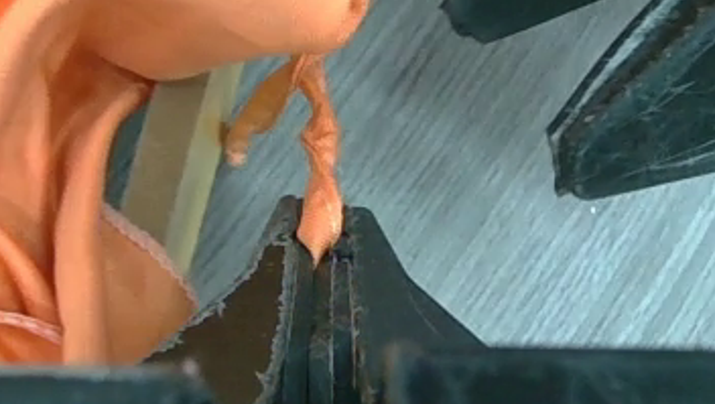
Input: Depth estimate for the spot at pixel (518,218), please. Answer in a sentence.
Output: In camera coordinates, the spot at pixel (518,218) has a depth of 26.0 centimetres.
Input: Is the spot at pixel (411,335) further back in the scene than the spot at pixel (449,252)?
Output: nope
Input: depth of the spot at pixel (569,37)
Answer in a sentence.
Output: The estimated depth of the spot at pixel (569,37) from the camera is 26.5 centimetres.
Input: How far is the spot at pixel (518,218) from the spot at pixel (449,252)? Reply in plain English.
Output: Straight-line distance, the spot at pixel (518,218) to the spot at pixel (449,252): 2.3 centimetres.
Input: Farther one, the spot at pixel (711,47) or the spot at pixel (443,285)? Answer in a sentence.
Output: Depth comparison of the spot at pixel (711,47) and the spot at pixel (443,285): the farther is the spot at pixel (443,285).
